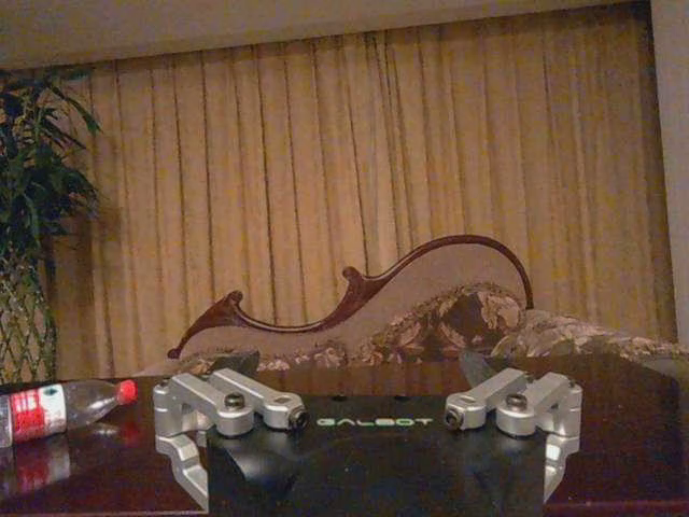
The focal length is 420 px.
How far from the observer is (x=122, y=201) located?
256.8 cm

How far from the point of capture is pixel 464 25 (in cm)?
245.4

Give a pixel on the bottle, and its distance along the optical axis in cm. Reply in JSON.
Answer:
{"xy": [53, 406], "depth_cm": 53.2}

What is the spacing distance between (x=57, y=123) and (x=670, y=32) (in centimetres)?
323.3

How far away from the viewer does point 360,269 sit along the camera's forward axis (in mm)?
2437

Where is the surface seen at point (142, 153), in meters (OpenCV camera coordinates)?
(-1.204, -0.663, 2.560)

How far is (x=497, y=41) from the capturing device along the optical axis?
2.437 metres

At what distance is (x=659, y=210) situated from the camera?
235.1cm

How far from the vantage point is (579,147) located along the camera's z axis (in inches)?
94.15

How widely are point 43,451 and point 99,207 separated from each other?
2.428m

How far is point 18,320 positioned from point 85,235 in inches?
29.67

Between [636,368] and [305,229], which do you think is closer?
[636,368]

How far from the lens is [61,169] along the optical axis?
6.618 ft

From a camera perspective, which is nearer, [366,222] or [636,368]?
[636,368]

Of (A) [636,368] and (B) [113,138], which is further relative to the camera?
(B) [113,138]

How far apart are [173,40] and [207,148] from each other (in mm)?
605

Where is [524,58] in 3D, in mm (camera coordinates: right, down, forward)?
(1075, -1181, 2426)

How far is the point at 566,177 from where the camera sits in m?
2.398
